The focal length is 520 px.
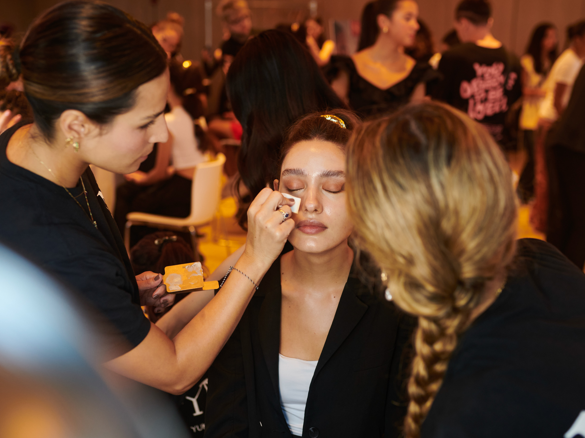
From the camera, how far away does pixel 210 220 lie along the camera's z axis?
11.2ft

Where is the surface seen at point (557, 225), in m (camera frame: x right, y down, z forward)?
(1.59, 0.04, 3.10)

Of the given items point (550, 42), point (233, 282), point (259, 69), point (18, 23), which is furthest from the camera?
point (18, 23)

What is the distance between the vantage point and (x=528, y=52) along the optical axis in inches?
232

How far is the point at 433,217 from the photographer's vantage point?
0.73m

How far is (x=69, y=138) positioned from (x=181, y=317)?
72cm

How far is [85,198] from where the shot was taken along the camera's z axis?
3.53 ft

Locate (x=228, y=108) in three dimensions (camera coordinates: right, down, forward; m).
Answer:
(-0.68, -1.18, 5.55)

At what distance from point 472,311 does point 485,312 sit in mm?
19

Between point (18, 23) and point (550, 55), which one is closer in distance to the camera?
point (550, 55)

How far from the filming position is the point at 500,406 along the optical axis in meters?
0.68

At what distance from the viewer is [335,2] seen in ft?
27.0

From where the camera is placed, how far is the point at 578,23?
176 inches

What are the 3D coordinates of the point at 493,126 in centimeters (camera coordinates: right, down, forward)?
(127, -58, 327)

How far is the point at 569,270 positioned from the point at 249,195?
1285mm

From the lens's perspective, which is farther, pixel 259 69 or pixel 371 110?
pixel 371 110

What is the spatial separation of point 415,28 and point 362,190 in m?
2.21

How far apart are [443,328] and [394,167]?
0.83ft

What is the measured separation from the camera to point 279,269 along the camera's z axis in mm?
1473

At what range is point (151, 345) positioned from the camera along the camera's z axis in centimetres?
97

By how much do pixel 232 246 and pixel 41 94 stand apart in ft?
11.0

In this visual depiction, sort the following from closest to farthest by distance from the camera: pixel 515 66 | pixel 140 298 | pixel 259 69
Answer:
pixel 140 298
pixel 259 69
pixel 515 66

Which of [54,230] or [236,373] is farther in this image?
[236,373]
